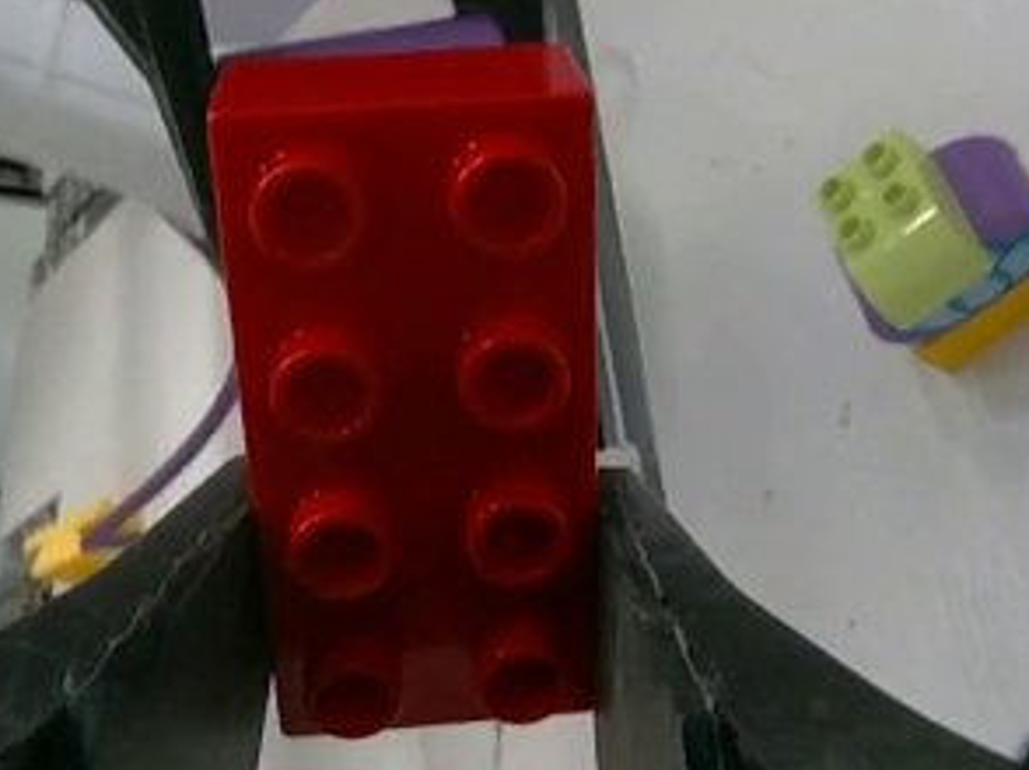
How far should the jaws open to grab the yellow-green brick near (915, 250)? A rough figure will do. 3 cm
